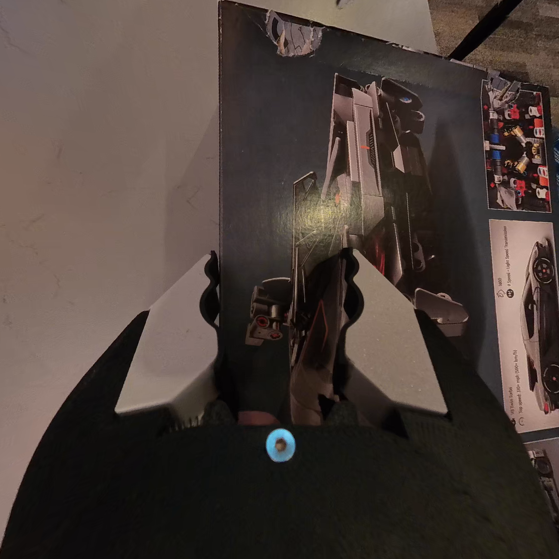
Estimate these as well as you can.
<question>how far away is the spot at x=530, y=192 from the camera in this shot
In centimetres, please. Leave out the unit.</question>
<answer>18.4</answer>
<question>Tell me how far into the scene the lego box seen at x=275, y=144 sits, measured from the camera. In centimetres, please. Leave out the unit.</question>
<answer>13.9</answer>
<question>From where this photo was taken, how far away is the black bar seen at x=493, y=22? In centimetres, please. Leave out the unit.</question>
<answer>44.9</answer>
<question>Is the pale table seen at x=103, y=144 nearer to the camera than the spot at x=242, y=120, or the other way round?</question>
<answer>spot at x=242, y=120</answer>
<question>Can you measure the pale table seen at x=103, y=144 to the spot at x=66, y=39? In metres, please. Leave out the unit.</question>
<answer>0.081</answer>
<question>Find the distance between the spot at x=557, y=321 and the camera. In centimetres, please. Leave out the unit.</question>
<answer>18.0</answer>
